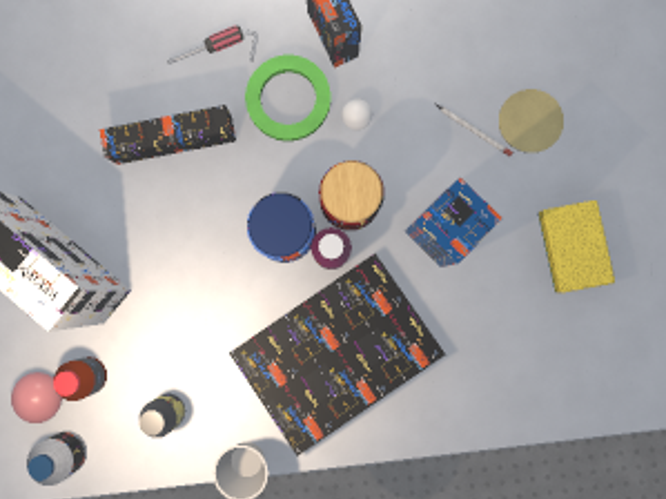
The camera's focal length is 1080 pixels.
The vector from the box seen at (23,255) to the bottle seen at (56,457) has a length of 0.31 m.
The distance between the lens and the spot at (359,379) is 1.43 m.
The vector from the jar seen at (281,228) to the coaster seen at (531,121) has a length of 0.39 m.
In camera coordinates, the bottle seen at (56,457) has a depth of 1.35 m.
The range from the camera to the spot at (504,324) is 1.47 m.
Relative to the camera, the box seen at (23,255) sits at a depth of 1.17 m.
